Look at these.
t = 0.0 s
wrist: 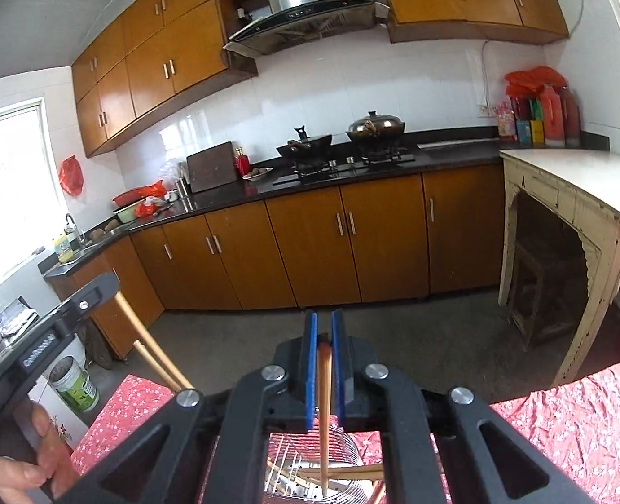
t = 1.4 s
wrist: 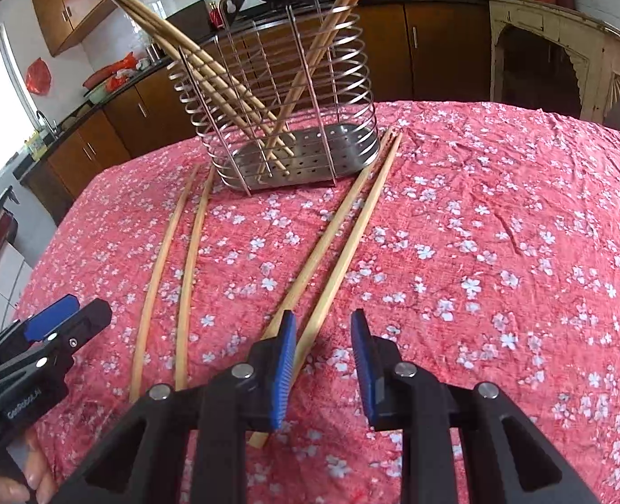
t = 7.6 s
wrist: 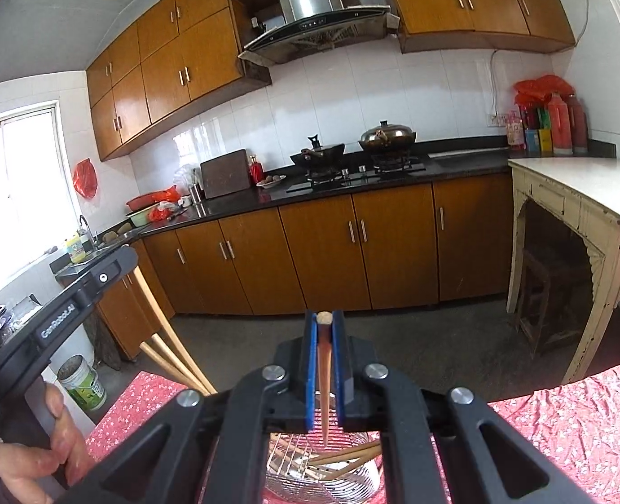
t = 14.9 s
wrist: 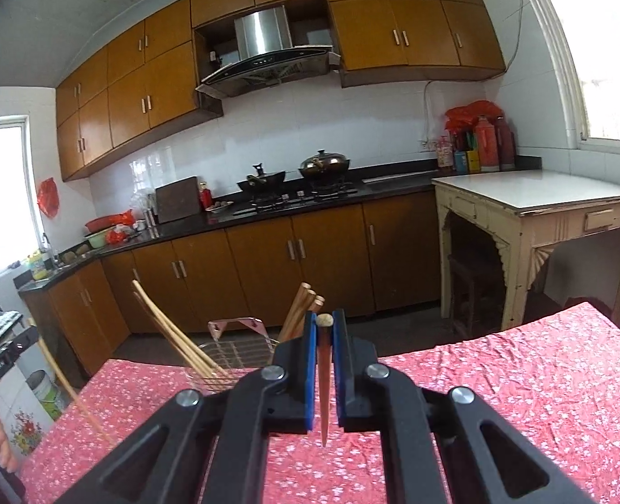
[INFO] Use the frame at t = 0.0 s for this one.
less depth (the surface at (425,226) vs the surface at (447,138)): The surface at (425,226).
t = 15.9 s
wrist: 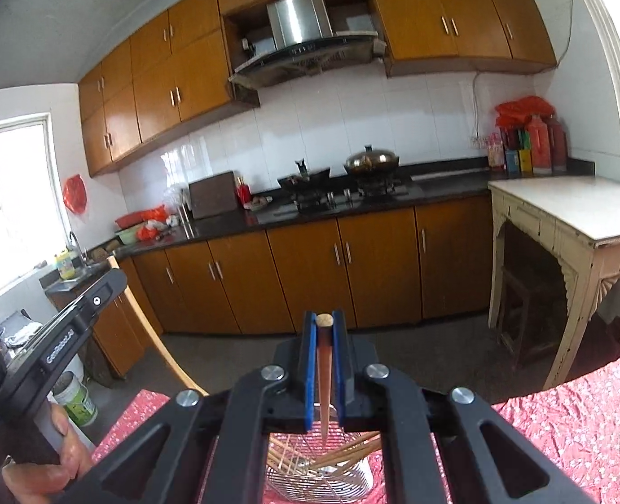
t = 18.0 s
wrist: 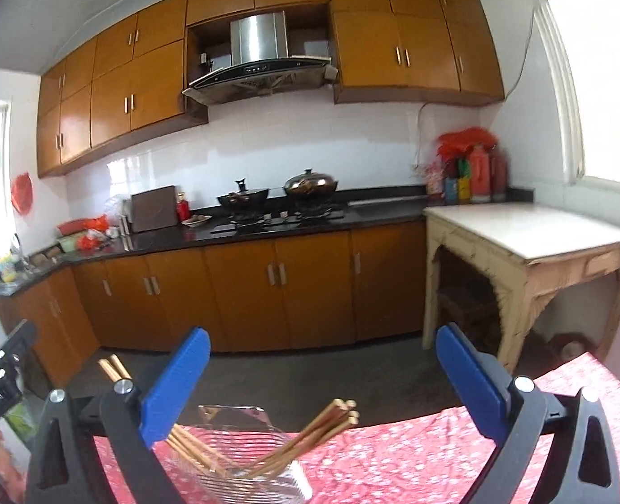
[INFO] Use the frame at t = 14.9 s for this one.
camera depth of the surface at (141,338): 1.8 m.
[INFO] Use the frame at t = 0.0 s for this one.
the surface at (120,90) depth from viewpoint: 1.4 m.
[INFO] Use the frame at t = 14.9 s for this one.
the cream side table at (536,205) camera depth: 0.5 m.
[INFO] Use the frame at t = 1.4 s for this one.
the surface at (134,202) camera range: 0.3 m.
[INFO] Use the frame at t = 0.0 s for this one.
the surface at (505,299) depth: 1.2 m.
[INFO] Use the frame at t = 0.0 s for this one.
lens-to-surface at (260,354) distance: 1.4 m.
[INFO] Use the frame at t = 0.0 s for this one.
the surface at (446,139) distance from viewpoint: 1.5 m.
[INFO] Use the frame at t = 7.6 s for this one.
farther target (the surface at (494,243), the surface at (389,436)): The surface at (494,243).
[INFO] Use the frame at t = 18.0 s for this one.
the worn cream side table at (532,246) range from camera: 0.6 m.
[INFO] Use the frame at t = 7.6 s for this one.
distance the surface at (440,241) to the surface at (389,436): 1.3 m.
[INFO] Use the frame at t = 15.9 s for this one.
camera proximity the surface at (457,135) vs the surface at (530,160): The surface at (530,160).
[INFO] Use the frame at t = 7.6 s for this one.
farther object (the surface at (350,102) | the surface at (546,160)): The surface at (350,102).
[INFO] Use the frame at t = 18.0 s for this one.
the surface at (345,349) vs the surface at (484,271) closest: The surface at (484,271).
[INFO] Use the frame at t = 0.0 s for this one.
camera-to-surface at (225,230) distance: 1.5 m.
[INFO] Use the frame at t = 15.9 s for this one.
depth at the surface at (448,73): 1.4 m.
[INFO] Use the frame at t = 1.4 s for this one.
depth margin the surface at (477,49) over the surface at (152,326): 0.7 m.
